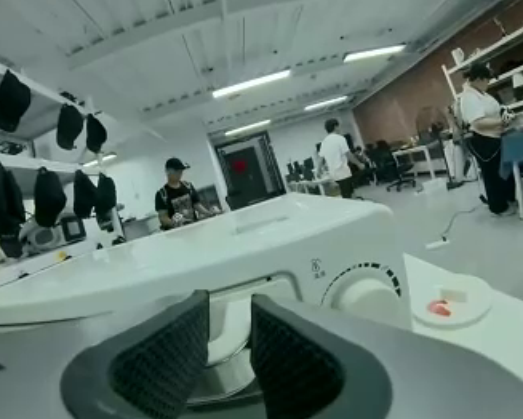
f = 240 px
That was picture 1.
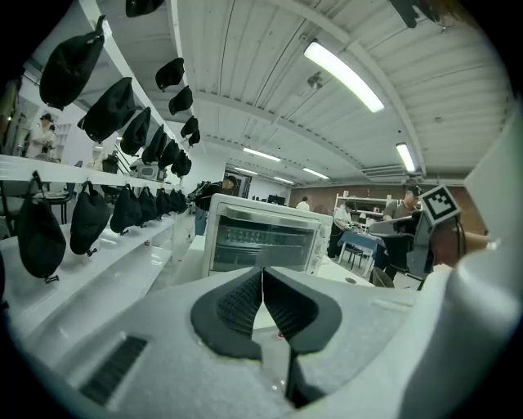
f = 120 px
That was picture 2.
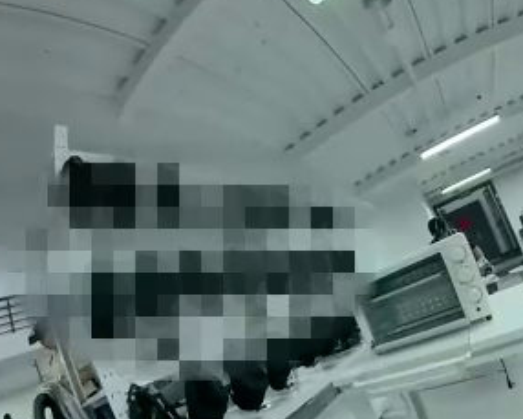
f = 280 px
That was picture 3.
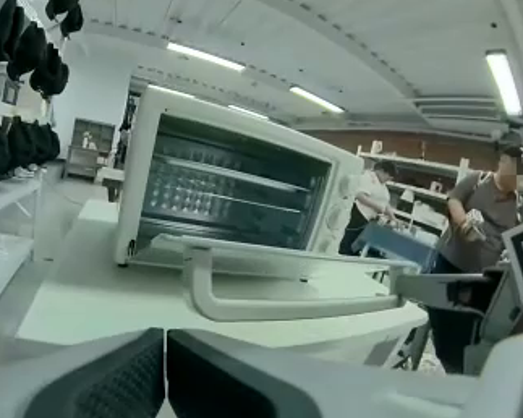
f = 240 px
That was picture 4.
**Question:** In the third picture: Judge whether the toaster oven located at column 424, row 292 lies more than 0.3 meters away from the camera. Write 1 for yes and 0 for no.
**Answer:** 1

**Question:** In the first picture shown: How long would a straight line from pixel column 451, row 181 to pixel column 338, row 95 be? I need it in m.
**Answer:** 2.60 meters

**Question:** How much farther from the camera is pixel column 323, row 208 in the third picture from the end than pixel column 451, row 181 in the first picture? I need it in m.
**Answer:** 1.09 meters

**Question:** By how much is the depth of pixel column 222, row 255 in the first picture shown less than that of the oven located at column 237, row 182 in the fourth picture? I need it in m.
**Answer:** 0.27 meters

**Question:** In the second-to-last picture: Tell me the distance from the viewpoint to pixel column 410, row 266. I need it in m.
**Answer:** 0.74 meters

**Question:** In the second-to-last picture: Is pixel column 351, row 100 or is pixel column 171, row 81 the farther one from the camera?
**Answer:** Pixel column 351, row 100

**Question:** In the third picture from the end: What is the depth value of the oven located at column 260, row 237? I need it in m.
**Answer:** 0.38 meters

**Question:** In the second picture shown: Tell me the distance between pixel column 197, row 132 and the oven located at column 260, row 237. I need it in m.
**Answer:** 1.54 meters

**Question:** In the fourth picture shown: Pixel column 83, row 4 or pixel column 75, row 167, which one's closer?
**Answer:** Pixel column 83, row 4

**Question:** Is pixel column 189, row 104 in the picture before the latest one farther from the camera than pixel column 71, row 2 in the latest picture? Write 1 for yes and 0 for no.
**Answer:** 1

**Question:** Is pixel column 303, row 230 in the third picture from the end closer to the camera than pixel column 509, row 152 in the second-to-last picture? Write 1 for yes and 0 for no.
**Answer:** 1

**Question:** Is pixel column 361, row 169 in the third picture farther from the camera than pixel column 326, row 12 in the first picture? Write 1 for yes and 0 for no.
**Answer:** 1

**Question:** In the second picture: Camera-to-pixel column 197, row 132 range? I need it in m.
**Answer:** 1.27 meters

